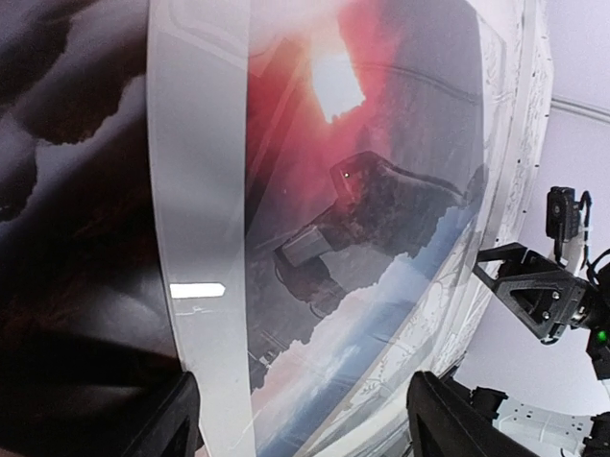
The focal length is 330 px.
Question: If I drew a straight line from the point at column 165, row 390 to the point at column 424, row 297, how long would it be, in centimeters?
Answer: 21.1

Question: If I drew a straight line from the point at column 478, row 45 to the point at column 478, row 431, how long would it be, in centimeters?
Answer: 21.7

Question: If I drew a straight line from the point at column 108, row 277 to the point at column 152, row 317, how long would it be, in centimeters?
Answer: 1.8

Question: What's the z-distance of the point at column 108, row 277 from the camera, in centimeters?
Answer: 6.6

